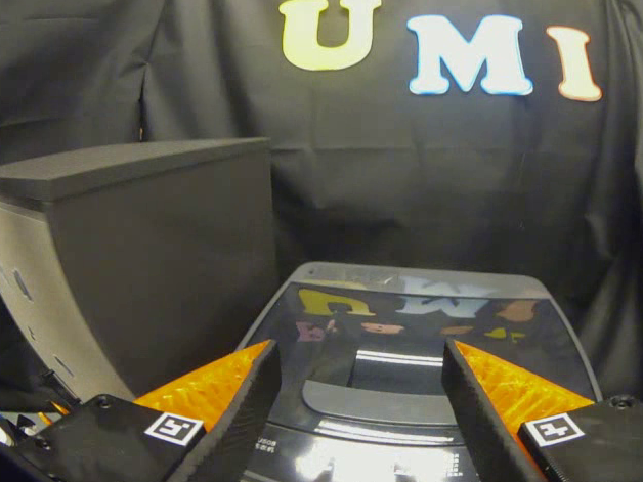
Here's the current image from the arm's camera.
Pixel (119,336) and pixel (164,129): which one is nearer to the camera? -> pixel (119,336)
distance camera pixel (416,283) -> 42cm
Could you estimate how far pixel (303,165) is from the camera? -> 95cm
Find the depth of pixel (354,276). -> 45cm
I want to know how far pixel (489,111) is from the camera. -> 77cm
